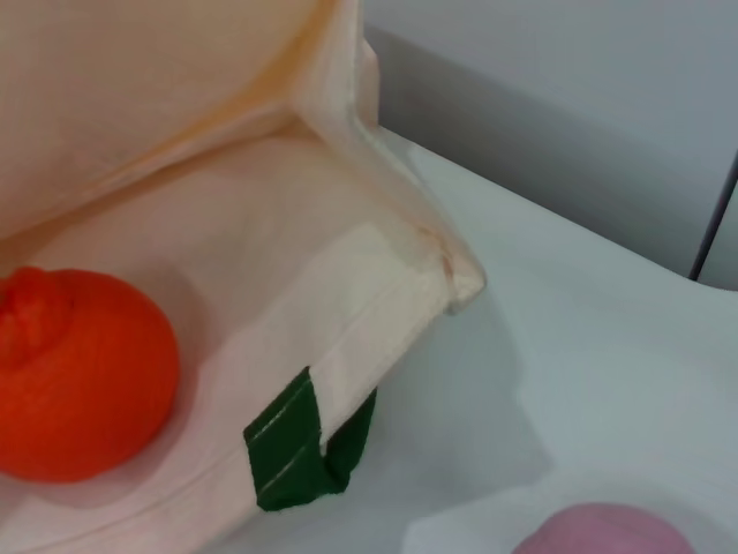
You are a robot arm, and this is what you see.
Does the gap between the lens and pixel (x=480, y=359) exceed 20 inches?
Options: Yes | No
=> No
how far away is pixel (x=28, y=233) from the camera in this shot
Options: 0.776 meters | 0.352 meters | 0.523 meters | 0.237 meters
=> 0.352 meters
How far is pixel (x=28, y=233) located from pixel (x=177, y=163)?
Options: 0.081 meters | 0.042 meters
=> 0.081 meters
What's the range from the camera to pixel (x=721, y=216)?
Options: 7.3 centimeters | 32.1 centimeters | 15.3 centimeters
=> 32.1 centimeters
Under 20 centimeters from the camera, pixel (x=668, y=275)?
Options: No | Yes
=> No
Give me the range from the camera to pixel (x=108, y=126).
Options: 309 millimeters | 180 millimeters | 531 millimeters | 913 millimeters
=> 309 millimeters
